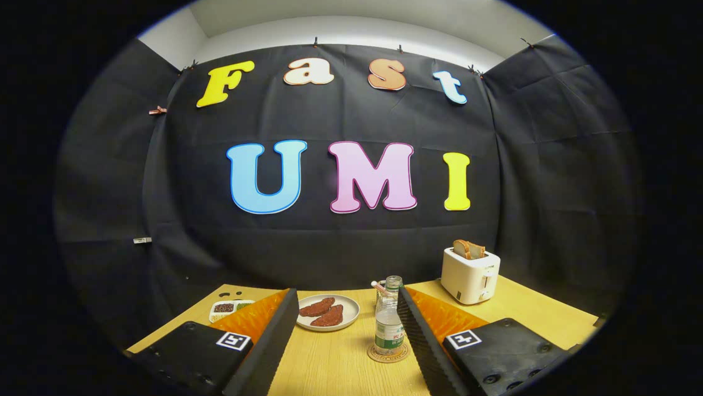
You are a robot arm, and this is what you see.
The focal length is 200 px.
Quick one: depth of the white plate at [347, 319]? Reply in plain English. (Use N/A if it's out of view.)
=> The camera is separated from the white plate at [347, 319] by 46.3 cm.
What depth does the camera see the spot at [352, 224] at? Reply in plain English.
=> The distance from the camera to the spot at [352, 224] comes out to 74.2 cm.
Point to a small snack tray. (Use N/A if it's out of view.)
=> [222, 309]
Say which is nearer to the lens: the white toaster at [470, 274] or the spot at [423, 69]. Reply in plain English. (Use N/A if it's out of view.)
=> Of the white toaster at [470, 274] and the spot at [423, 69], the shallower in depth is the white toaster at [470, 274].
